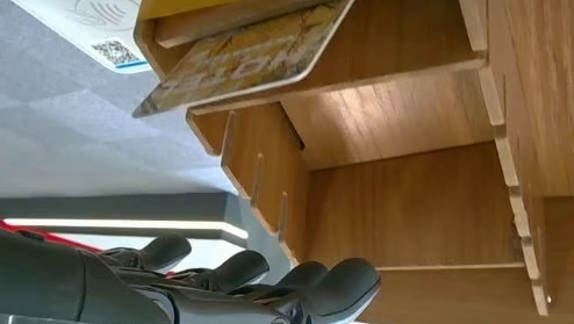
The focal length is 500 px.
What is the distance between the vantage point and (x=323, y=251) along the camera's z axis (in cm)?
18.8

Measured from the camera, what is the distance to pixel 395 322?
0.610ft

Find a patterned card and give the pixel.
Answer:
(249, 59)

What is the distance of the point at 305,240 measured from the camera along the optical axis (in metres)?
0.194

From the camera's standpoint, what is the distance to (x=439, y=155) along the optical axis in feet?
0.588
